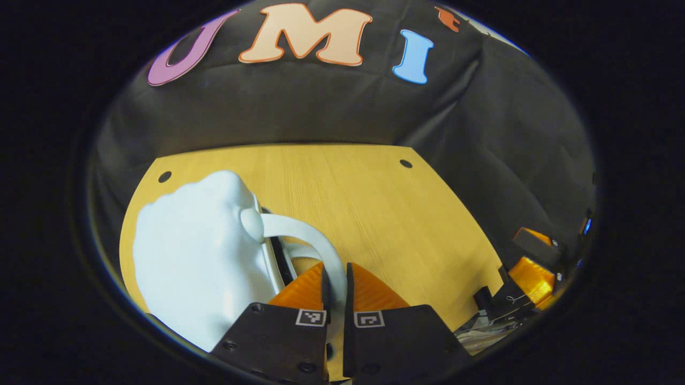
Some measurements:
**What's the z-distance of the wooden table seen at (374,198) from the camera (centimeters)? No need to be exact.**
45 centimeters

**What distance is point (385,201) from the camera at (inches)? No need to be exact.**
18 inches

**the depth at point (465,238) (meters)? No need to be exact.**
0.40 meters

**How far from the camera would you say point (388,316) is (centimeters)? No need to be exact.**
6 centimeters

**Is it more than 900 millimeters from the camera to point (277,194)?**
no

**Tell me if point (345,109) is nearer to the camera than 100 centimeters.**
yes

